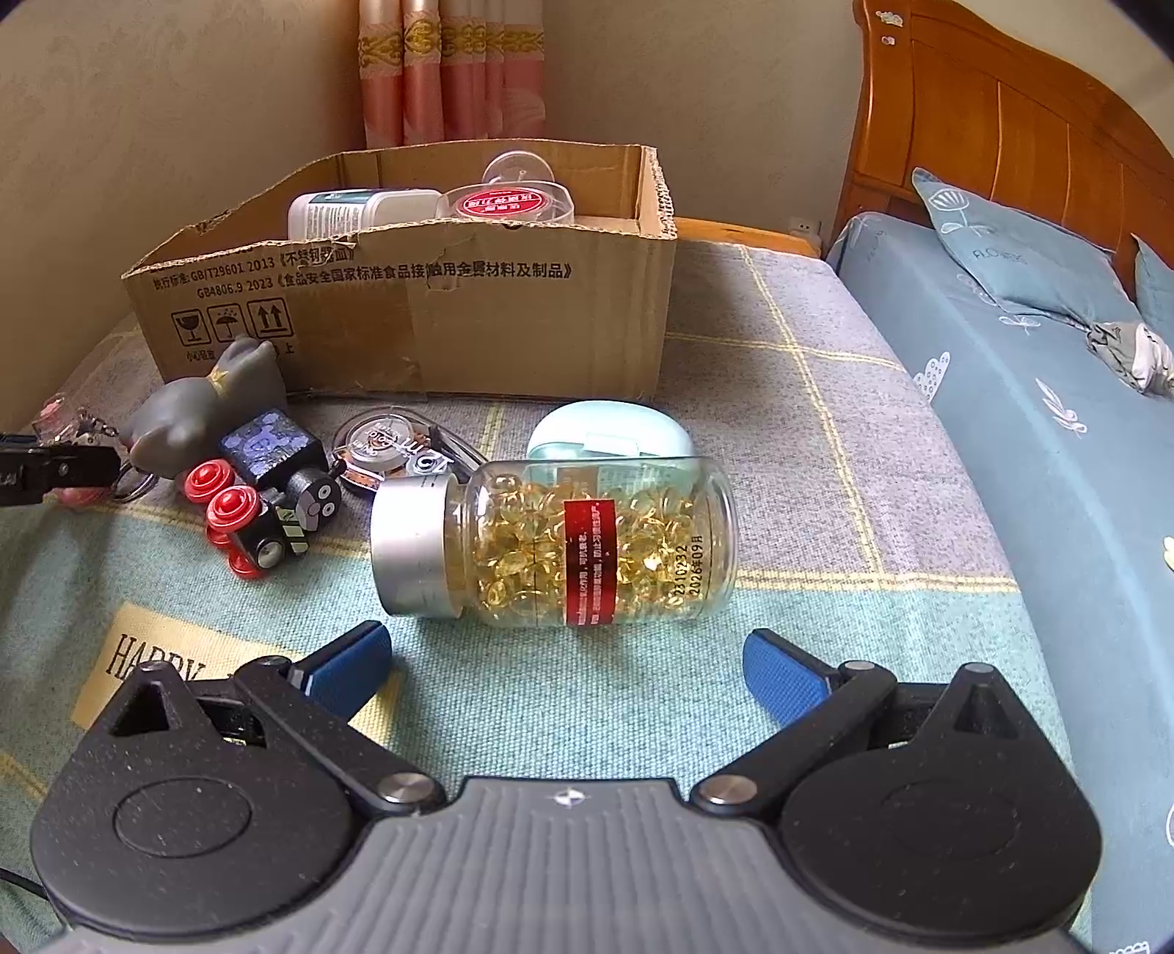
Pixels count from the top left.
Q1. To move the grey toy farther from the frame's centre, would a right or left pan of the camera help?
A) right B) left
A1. A

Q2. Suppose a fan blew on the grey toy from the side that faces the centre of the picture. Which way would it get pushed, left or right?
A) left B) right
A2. A

